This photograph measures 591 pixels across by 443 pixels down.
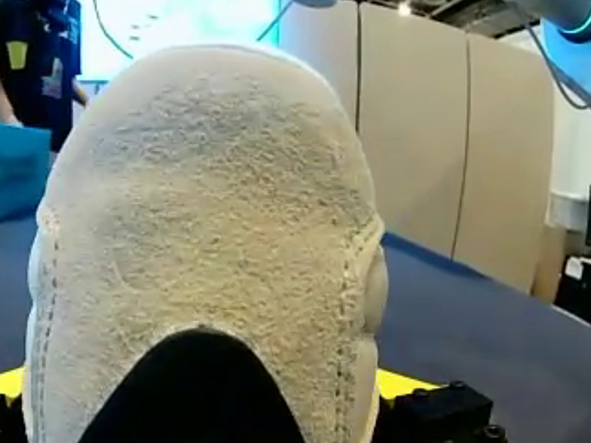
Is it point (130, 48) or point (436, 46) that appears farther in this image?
point (436, 46)

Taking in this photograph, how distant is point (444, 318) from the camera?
0.961 ft

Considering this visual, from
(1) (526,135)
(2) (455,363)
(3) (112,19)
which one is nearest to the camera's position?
(2) (455,363)

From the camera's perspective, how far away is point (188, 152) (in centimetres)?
6.2

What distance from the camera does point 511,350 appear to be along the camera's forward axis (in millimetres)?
237

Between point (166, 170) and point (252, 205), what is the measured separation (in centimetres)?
1.6

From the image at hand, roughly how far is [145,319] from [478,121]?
2.70m

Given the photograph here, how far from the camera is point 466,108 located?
2307 millimetres

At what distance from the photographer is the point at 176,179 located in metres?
0.06

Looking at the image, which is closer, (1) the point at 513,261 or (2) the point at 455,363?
(2) the point at 455,363

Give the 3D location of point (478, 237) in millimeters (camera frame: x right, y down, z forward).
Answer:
(1283, 110, 2462)

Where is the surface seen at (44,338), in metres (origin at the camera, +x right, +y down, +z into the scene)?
(-0.038, 0.019, 0.049)

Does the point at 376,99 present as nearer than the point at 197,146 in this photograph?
No

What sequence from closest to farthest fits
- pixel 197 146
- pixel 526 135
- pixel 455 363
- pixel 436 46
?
pixel 197 146 → pixel 455 363 → pixel 436 46 → pixel 526 135

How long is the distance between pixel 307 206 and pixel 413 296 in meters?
0.30

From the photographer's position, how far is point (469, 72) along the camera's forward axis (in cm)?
227.5

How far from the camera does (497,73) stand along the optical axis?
7.566ft

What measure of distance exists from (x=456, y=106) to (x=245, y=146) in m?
2.58

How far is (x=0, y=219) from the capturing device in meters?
0.42

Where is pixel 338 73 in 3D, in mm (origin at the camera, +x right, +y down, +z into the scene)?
(279, -846, 2131)

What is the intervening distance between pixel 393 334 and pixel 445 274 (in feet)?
0.70

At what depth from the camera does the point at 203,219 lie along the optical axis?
0.06 meters

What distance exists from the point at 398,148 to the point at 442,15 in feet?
14.95
